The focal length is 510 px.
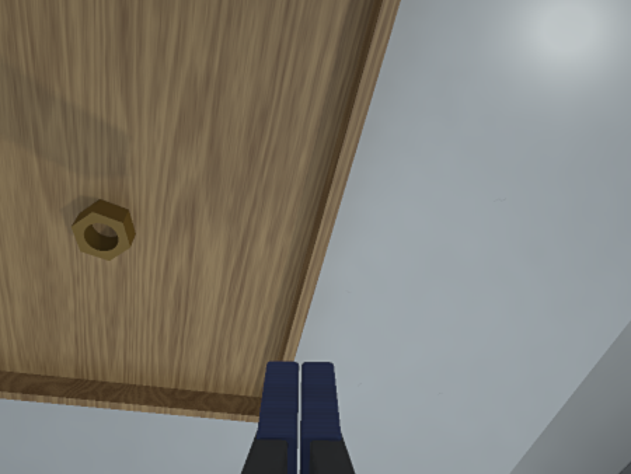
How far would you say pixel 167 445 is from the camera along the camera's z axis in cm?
37.9

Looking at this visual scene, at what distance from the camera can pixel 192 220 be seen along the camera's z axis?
0.271 meters

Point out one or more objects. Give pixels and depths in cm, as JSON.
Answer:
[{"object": "tray", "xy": [125, 111], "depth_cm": 23.7}, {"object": "nut", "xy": [98, 240], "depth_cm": 26.7}]

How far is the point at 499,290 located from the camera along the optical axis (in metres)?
0.317

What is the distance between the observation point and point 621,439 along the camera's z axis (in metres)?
1.452

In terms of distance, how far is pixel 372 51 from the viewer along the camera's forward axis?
0.706 ft

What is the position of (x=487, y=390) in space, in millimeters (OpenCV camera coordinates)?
(124, 111, 368)

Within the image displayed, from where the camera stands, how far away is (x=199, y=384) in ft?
1.117

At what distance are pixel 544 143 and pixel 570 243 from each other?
6.9cm

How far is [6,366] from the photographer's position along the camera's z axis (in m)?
0.319

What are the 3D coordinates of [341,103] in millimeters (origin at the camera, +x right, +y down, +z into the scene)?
(12, -62, 243)

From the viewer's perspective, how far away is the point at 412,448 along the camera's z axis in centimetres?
40.1
